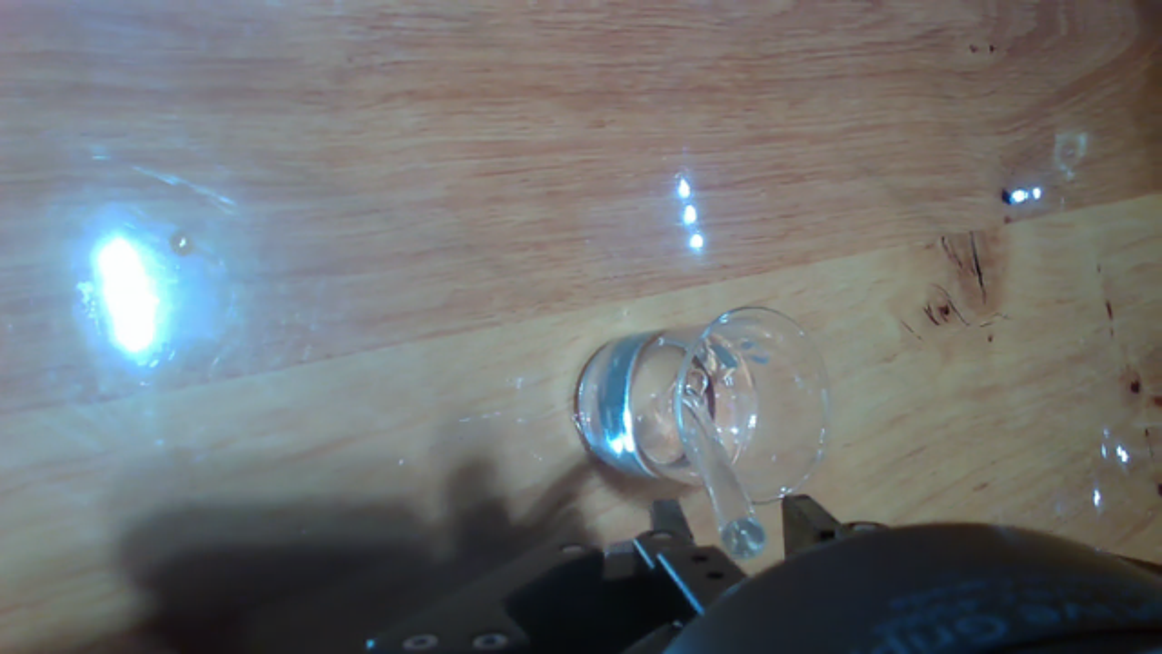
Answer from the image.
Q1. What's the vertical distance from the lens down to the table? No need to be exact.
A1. 33 cm

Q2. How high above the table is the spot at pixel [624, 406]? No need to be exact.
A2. 3 cm

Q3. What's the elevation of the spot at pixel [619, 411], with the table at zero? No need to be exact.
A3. 3 cm

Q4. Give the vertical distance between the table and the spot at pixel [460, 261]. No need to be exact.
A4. 0 cm

